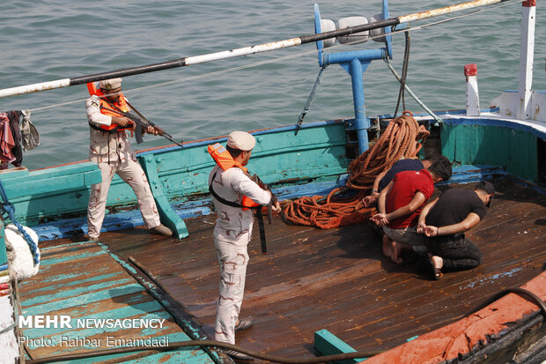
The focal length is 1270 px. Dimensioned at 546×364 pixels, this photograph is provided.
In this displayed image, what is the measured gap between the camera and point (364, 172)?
46.8 ft

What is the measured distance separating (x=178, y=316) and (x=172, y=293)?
1362mm

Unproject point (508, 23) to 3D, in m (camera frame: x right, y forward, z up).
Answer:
(7.55, 40.81, 5.08)

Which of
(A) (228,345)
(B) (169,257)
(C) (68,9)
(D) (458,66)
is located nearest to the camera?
(A) (228,345)

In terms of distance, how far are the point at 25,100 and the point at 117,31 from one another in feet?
28.7

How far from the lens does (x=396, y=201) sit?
39.4 ft

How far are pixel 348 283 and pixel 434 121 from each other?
15.2 feet

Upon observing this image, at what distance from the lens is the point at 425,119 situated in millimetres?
15500

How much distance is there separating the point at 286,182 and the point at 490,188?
441cm

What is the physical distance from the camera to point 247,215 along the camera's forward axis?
30.7ft

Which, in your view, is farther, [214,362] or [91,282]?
[91,282]

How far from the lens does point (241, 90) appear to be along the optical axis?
32.7 metres

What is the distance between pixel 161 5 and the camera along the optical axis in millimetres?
44437

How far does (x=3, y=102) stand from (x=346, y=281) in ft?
68.0

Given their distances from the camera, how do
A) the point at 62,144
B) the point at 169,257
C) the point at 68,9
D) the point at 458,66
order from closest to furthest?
the point at 169,257 → the point at 62,144 → the point at 458,66 → the point at 68,9

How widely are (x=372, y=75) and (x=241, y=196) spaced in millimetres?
26329

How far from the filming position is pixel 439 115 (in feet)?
53.1

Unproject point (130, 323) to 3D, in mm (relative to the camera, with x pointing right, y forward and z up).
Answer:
(-1072, 9602, -1062)

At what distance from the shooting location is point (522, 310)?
780 cm

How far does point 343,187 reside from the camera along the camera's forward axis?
15.1m

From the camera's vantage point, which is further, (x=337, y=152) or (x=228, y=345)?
(x=337, y=152)

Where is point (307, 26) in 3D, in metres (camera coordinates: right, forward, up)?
(1.10, 40.19, 4.92)

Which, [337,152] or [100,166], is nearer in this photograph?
[100,166]
